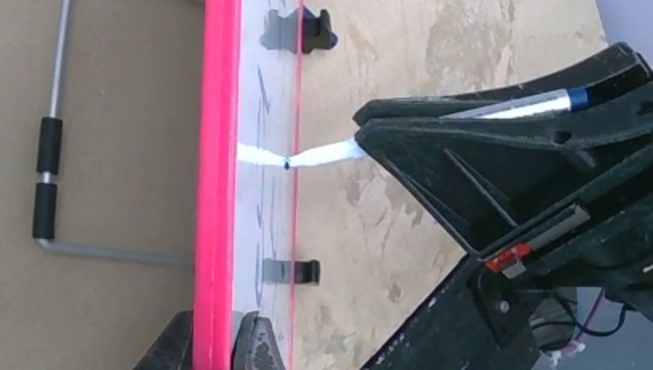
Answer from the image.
Prompt: Compute the depth difference, point (x=335, y=204) minus the marker seen at (x=527, y=101).
[a] 49.7 cm
[b] 15.9 cm
[c] 9.0 cm
[d] 28.1 cm
Response: b

Prompt: Tell which is farther away: point (x=543, y=100) or point (x=340, y=50).
[a] point (x=340, y=50)
[b] point (x=543, y=100)
Response: a

Prompt: Which is the far one, point (x=42, y=359) or point (x=584, y=4)?
[a] point (x=42, y=359)
[b] point (x=584, y=4)
Response: b

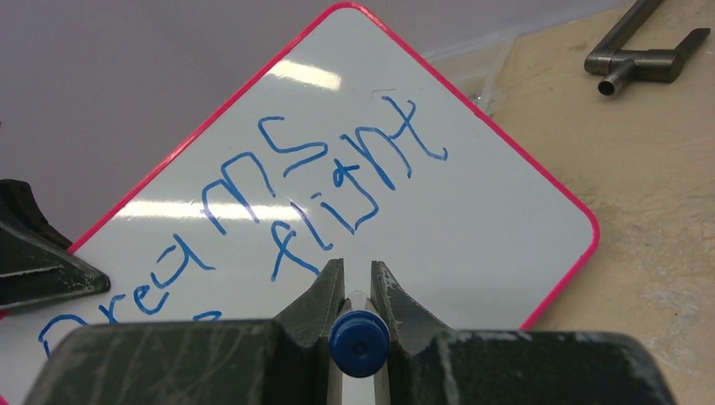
Prompt: Compute the depth difference, point (x=26, y=120) minus the marker seen at (x=357, y=342).
[a] 52.9 cm
[b] 94.6 cm
Response: a

Prompt: Tell which is farther away: point (x=472, y=29) or point (x=322, y=157).
[a] point (x=322, y=157)
[b] point (x=472, y=29)
Response: b

Prompt: Which is the far one, point (x=484, y=93) or point (x=18, y=126)?
[a] point (x=18, y=126)
[b] point (x=484, y=93)
Response: a

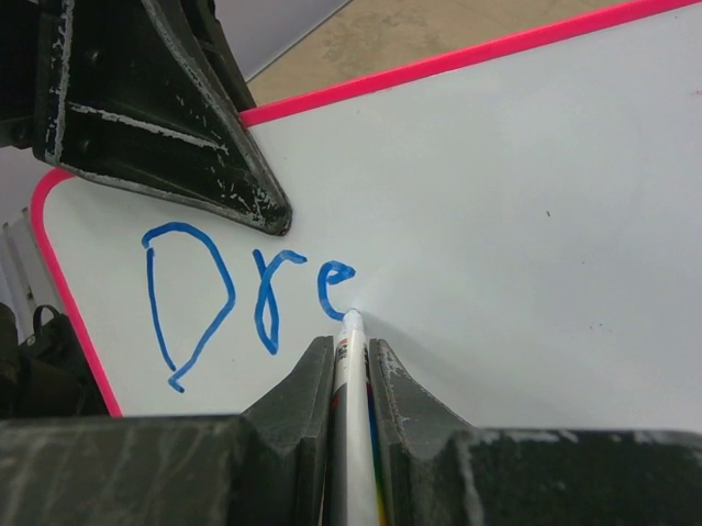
Prompt: Compute the depth difference, point (x=643, y=380) minus the white marker seen at (x=353, y=437).
[a] 36.0 cm
[b] 7.4 cm
[c] 12.5 cm
[d] 21.2 cm
Response: b

Prompt: Tell which is farther away: point (x=242, y=287) or point (x=89, y=148).
[a] point (x=242, y=287)
[b] point (x=89, y=148)
Response: a

Prompt: Which is the far one, point (x=507, y=121) or point (x=140, y=483)?
[a] point (x=507, y=121)
[b] point (x=140, y=483)
Response: a

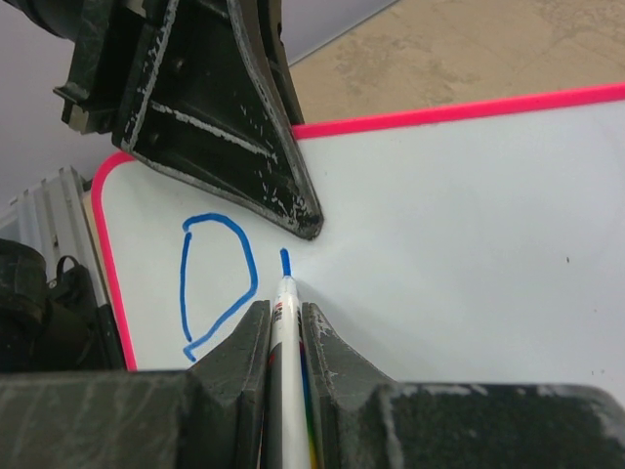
Prompt: Compute the depth difference, point (x=424, y=376) minus the white marker seen at (x=286, y=337).
[a] 3.9 cm
[b] 2.4 cm
[c] 6.5 cm
[d] 10.7 cm
Response: c

Prompt: Tell which is farther away: point (x=168, y=198) or point (x=207, y=76).
[a] point (x=207, y=76)
[b] point (x=168, y=198)
Response: b

Prompt: Which is the far one, point (x=348, y=277) or point (x=96, y=310)?
[a] point (x=96, y=310)
[b] point (x=348, y=277)
Response: a

